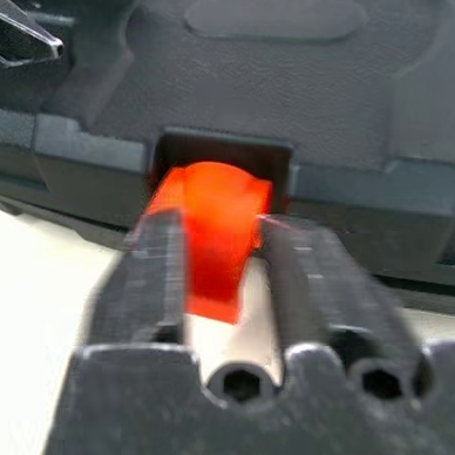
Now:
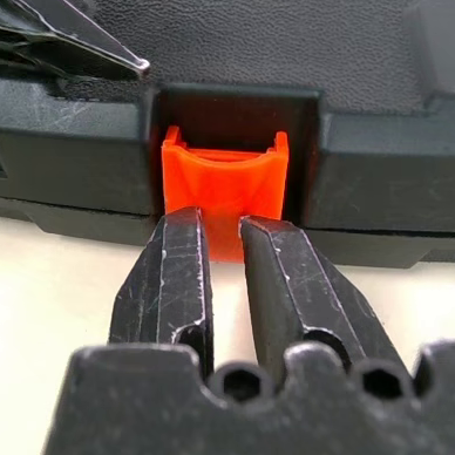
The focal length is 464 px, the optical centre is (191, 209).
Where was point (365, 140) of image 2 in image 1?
[324, 191]
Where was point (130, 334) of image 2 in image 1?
on the gripper
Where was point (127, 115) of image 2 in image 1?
[135, 151]
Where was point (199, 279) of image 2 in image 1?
moved
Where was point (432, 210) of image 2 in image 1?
[395, 258]
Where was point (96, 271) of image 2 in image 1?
hidden
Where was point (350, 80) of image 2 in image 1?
[323, 137]
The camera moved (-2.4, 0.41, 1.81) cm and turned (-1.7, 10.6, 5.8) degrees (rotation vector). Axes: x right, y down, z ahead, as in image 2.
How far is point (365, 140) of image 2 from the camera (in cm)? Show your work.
In image 1: (324, 191)
Lens distortion: small
Corrected for the turn = (324, 191) rotated by (1.7, -10.6, -5.8) degrees = (232, 169)
Parallax in x = 232 - 365 = -133 px
Pixels from centre = 232 - 191 = 41 px
Depth = (focal length * move right - pixels from centre * move ahead) / parallax = (464 * (-2.4) - 41 * 1.81) / (-133) = (-1113.6 - 74.21) / (-133) = -1187.81 / (-133) = 8.9 cm
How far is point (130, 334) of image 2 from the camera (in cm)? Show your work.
In image 1: it moves with the camera, so can't triangulate
Depth by eye: about 6.3 cm
